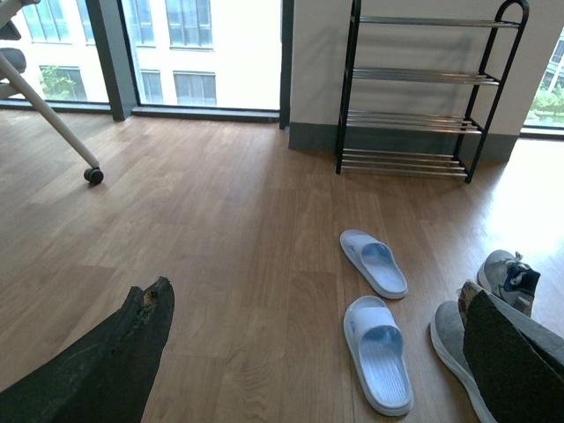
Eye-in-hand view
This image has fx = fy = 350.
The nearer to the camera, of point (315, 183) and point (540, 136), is point (315, 183).
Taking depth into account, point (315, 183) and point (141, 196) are 59 cm apart.
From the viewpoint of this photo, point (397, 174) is 128 cm away.
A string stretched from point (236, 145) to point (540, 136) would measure 139 cm.
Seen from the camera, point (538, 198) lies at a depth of 114 cm.
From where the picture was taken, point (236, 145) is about 154 cm away.
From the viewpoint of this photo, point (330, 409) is 57 cm away.
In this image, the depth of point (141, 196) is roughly 116 cm.
